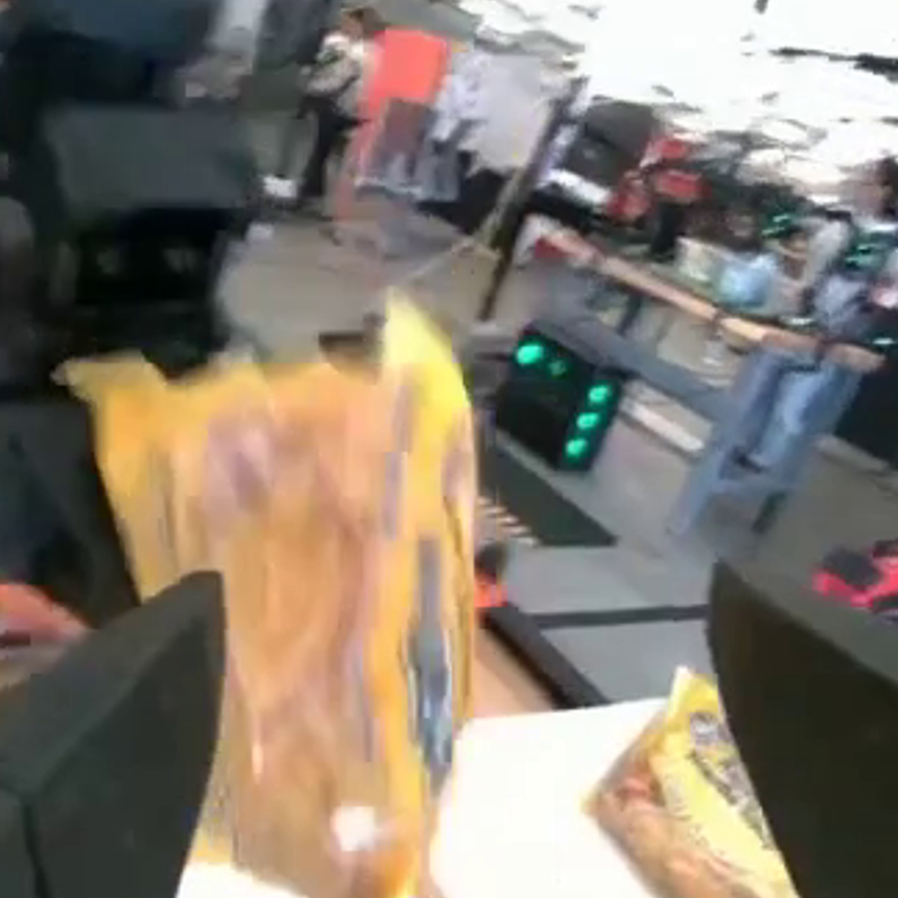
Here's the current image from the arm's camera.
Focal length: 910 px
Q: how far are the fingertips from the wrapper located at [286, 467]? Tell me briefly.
Roughly 71 millimetres.
